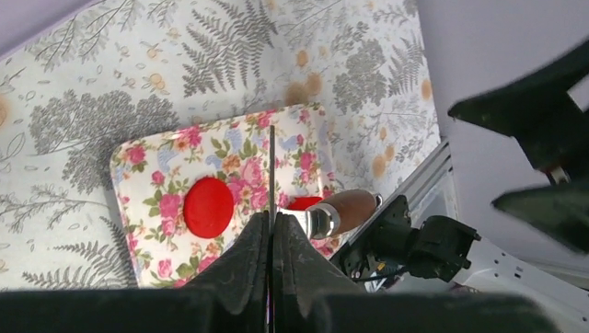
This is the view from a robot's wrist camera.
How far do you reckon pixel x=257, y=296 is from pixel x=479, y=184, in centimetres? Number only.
88.7

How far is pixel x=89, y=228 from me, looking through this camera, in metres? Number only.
0.338

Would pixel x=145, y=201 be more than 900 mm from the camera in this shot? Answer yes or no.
No

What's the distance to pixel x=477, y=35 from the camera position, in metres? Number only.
0.720

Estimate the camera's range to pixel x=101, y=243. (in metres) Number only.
0.347

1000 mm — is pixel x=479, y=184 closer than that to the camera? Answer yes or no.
Yes

